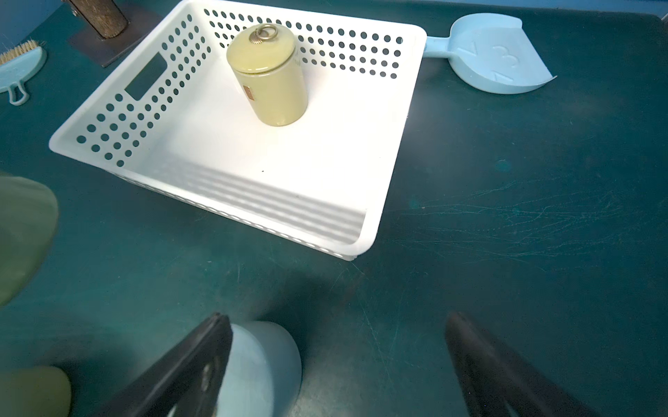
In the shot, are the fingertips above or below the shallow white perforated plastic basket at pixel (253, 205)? Below
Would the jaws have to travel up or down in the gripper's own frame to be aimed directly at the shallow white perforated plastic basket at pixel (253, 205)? Down
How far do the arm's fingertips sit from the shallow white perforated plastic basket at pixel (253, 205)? About 22.1 cm
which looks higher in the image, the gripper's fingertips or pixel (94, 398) The gripper's fingertips
